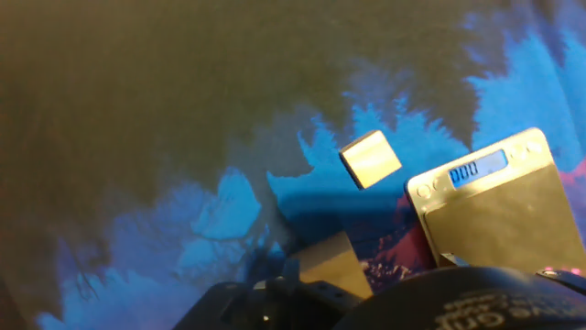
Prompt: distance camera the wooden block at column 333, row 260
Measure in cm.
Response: ~27.0cm

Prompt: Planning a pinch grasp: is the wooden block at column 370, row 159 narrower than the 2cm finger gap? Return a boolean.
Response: False

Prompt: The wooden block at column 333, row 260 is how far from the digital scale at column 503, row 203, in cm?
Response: ~13.5cm

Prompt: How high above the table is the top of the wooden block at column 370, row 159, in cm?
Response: ~3.0cm

